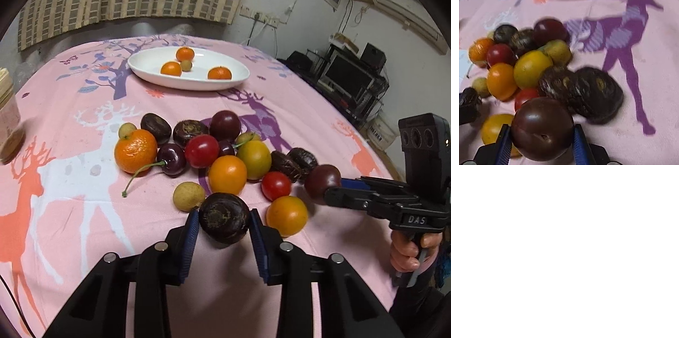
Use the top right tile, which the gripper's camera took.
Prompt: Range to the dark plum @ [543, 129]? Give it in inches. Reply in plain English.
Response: The dark plum @ [543, 129] appears at a camera distance of 4.2 inches.

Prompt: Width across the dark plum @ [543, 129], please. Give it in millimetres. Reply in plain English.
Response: The real width of the dark plum @ [543, 129] is roughly 38 millimetres.

